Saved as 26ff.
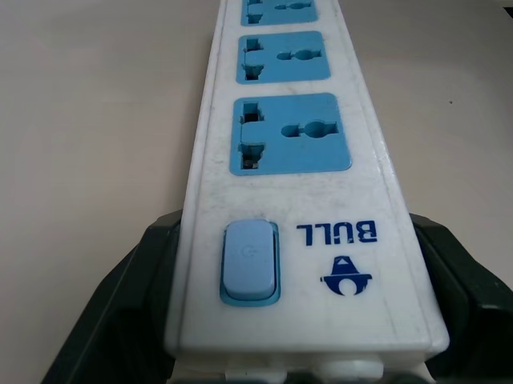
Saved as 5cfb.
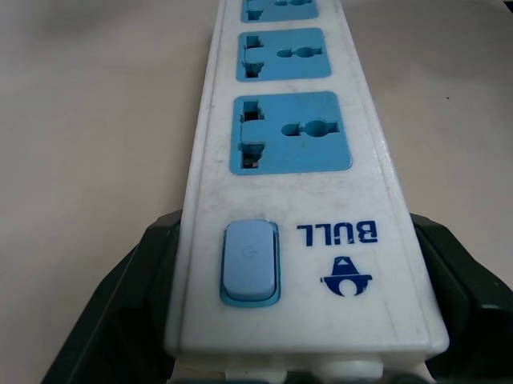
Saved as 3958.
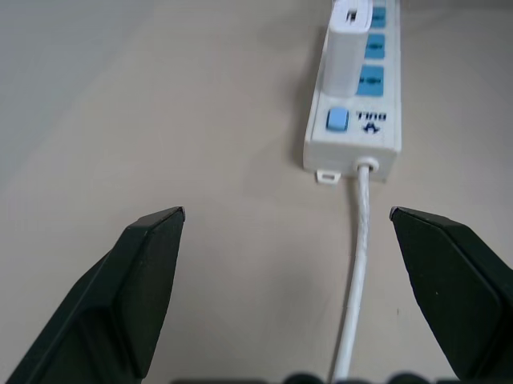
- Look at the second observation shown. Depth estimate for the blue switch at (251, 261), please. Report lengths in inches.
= 3
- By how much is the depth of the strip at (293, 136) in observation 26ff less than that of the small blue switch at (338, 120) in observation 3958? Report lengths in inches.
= 4
